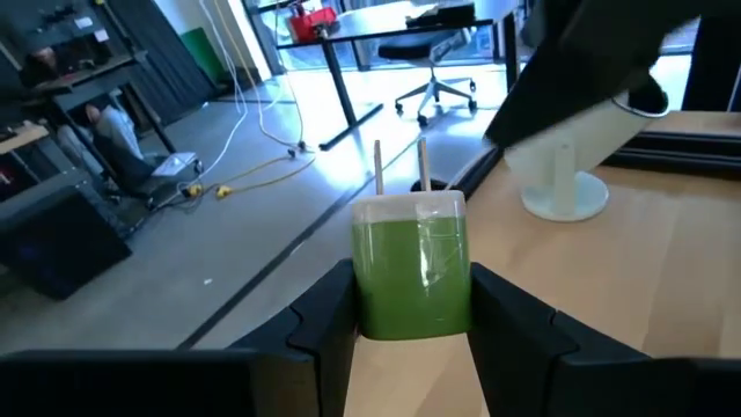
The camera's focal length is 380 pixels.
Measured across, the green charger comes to 2.8 centimeters.
